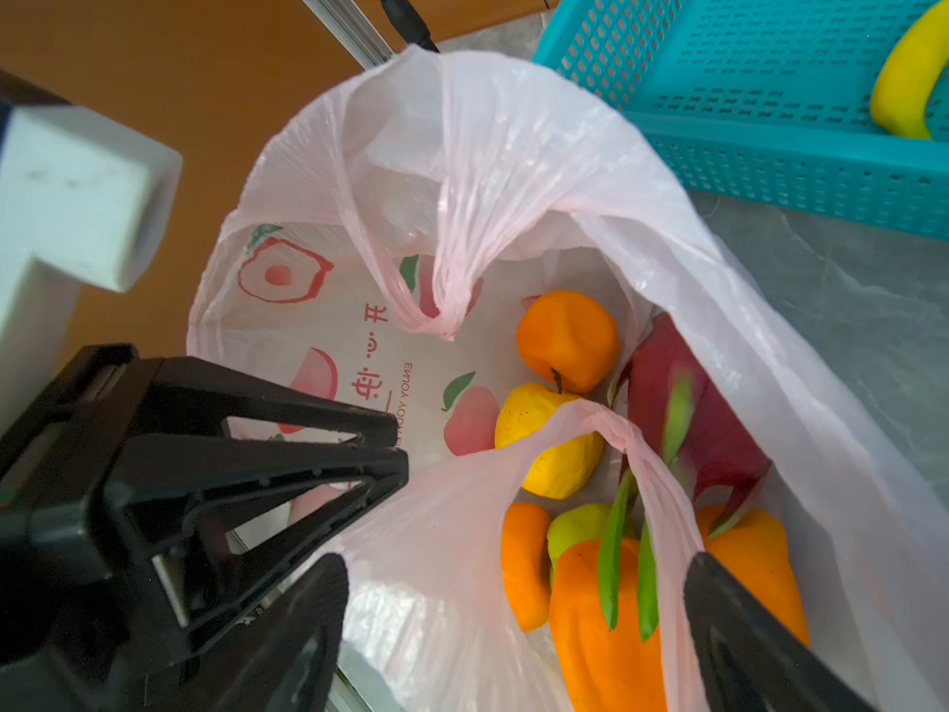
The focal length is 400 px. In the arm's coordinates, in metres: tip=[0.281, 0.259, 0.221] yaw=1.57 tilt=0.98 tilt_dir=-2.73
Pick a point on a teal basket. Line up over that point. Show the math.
Teal basket: pixel (739, 82)
Where the gripper would land: (624, 550)
Error right in the picture ≈ 0.102 m
Error up in the picture ≈ 0.322 m
Picture right, in the arm's axes = (cos(yaw), sin(yaw)) = (cos(1.57), sin(1.57)) = (0.001, 1.000)
Picture up, in the arm's axes = (-sin(yaw), cos(yaw)) = (-1.000, 0.001)
Move = error right × picture right + error up × picture up = 0.102 × (0.001, 1.000) + 0.322 × (-1.000, 0.001) = (-0.322, 0.102) m
New position = tip + move = (0.281, 0.259) + (-0.322, 0.102) = (-0.041, 0.361) m
Distance to move = √((-0.322)² + 0.102²) = 0.338 m
Lined up to begin with (within 0.02 m)? 0.338 ≥ 0.02, so no
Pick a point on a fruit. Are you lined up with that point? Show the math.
Fruit: pixel (565, 334)
Where the gripper would land: (624, 550)
Error right in the picture ≈ -0.039 m
Error up in the picture ≈ 0.119 m
Picture right, in the arm's axes = (cos(yaw), sin(yaw)) = (cos(1.57), sin(1.57)) = (0.001, 1.000)
Picture up, in the arm's axes = (-sin(yaw), cos(yaw)) = (-1.000, 0.001)
Move = error right × picture right + error up × picture up = -0.039 × (0.001, 1.000) + 0.119 × (-1.000, 0.001) = (-0.119, -0.039) m
New position = tip + move = (0.281, 0.259) + (-0.119, -0.039) = (0.162, 0.220) m
Distance to move = √((-0.119)² + (-0.039)²) = 0.125 m
Lined up (within 0.02 m)? 0.125 ≥ 0.02, so no
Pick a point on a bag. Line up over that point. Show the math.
Bag: pixel (458, 186)
Where the gripper would land: (624, 550)
Error right in the picture ≈ -0.020 m
Error up in the picture ≈ 0.117 m
Picture right, in the arm's axes = (cos(yaw), sin(yaw)) = (cos(1.57), sin(1.57)) = (0.001, 1.000)
Picture up, in the arm's axes = (-sin(yaw), cos(yaw)) = (-1.000, 0.001)
Move = error right × picture right + error up × picture up = -0.020 × (0.001, 1.000) + 0.117 × (-1.000, 0.001) = (-0.117, -0.020) m
New position = tip + move = (0.281, 0.259) + (-0.117, -0.020) = (0.164, 0.239) m
Distance to move = √((-0.117)² + (-0.020)²) = 0.119 m
Lined up to begin with (within 0.02 m)? 0.119 ≥ 0.02, so no
